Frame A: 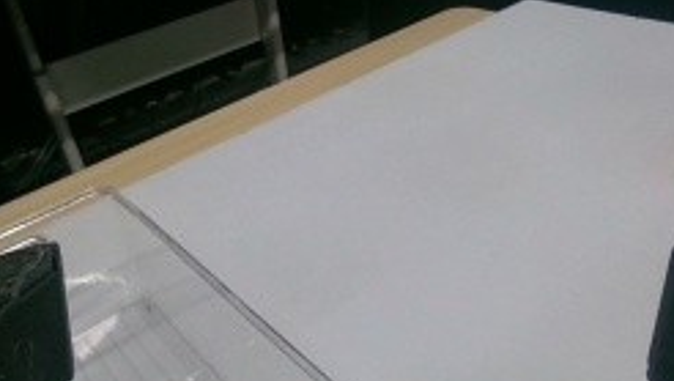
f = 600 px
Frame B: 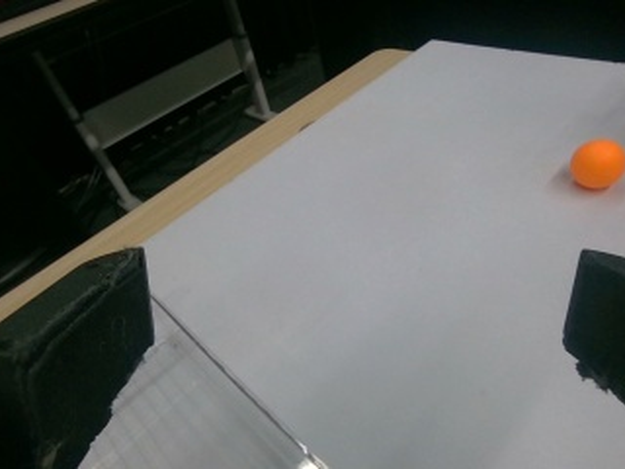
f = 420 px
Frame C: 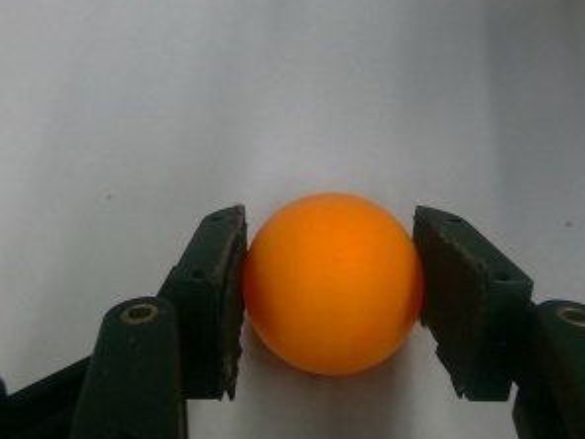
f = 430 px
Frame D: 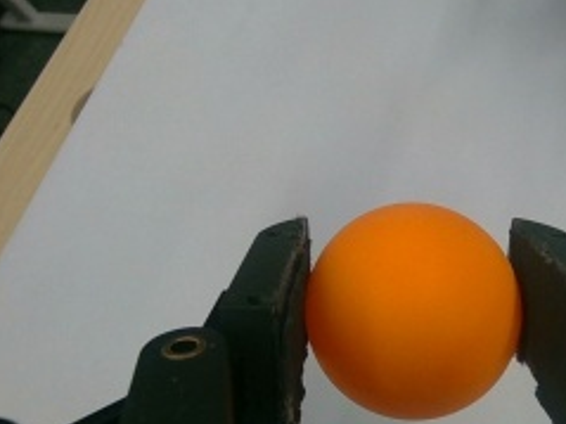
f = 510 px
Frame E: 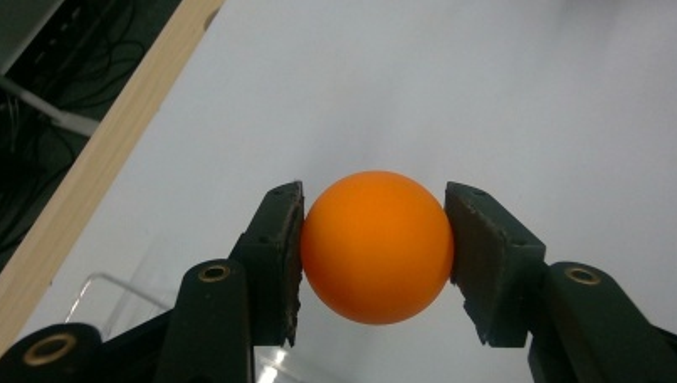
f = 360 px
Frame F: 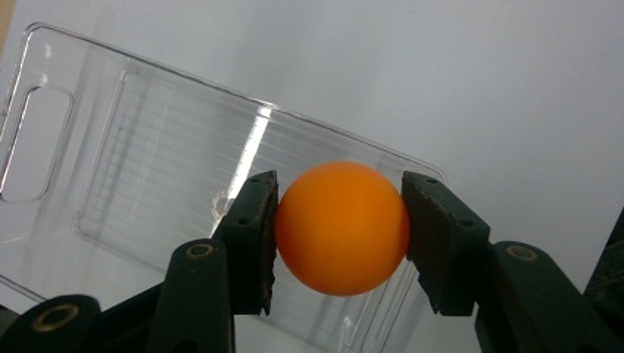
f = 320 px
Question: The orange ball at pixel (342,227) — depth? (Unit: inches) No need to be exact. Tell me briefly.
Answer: Close to 3in.

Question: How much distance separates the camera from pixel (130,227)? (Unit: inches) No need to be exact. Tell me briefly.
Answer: Roughly 11in from the viewpoint.

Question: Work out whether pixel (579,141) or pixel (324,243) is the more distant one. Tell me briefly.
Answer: My answer is pixel (579,141).

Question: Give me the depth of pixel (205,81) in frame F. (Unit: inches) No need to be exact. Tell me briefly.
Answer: Approximately 10in.

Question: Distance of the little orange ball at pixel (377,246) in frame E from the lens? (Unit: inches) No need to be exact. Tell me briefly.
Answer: About 3in from the camera.

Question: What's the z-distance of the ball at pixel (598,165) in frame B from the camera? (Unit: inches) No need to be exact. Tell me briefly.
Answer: Roughly 13in.

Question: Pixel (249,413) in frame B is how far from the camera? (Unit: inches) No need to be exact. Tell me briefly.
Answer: Roughly 11in.

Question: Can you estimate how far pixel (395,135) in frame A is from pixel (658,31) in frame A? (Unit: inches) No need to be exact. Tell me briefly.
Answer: About 12in, straight-line.

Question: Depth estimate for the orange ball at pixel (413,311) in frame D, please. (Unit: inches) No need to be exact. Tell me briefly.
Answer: 3in, roughly.

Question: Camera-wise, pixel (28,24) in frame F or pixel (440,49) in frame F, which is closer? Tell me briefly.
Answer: Going with pixel (440,49) in frame F.

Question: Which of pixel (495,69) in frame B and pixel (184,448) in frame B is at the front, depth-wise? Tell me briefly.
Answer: Pixel (184,448) in frame B is nearer.

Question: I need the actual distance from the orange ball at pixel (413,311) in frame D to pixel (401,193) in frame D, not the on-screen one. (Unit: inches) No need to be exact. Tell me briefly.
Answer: 10in

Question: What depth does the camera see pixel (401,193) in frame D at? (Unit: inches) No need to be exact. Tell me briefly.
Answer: Roughly 12in.

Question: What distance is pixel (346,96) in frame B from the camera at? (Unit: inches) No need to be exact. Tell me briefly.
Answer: Its depth is about 24in.

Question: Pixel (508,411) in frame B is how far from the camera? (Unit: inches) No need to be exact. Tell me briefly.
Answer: Around 10in.

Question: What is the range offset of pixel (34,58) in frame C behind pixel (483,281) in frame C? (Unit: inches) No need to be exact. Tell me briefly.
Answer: About 3in.

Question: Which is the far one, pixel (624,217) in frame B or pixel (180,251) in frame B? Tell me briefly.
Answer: Pixel (180,251) in frame B sits farther back.

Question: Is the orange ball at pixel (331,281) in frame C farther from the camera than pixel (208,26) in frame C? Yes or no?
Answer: no

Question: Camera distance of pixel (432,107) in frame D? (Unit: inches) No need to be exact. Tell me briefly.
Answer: The depth is 13in.

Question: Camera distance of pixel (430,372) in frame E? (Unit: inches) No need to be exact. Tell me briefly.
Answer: It's about 9in away.

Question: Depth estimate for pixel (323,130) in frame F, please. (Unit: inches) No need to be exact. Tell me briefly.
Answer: Roughly 9in.

